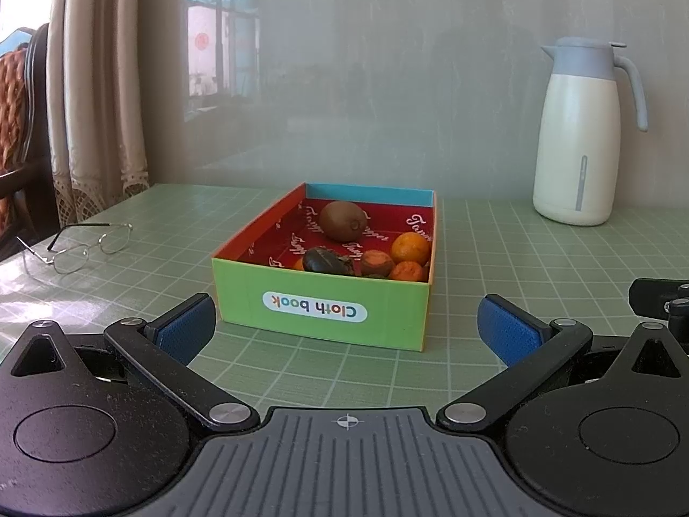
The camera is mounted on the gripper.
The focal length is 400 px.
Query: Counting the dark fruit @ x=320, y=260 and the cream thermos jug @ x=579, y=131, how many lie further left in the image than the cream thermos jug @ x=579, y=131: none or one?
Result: one
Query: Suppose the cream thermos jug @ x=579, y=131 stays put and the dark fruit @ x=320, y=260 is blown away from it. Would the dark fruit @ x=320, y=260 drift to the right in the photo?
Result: no
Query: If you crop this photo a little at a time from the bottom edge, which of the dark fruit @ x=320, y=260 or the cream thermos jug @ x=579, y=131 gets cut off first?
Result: the dark fruit
